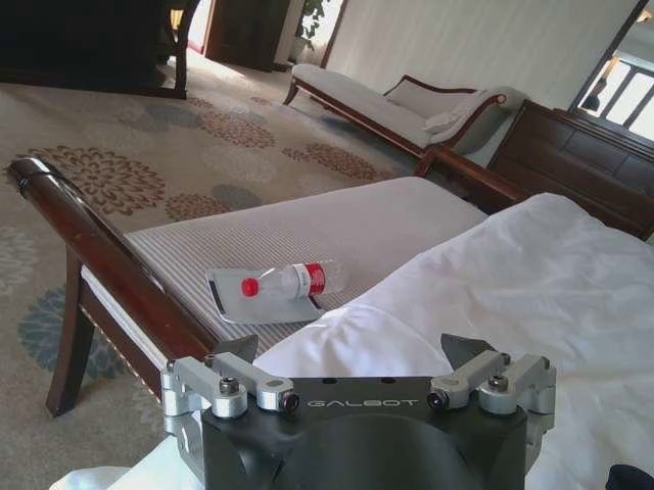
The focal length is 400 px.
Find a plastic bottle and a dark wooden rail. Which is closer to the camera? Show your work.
Plastic bottle: at (291, 281), depth: about 72.2 cm
Dark wooden rail: at (113, 270), depth: about 47.3 cm
Compare the depths: 47.3 < 72.2
Closer: dark wooden rail
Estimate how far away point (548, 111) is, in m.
2.789
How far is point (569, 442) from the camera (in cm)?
43.2
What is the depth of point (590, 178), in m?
2.723
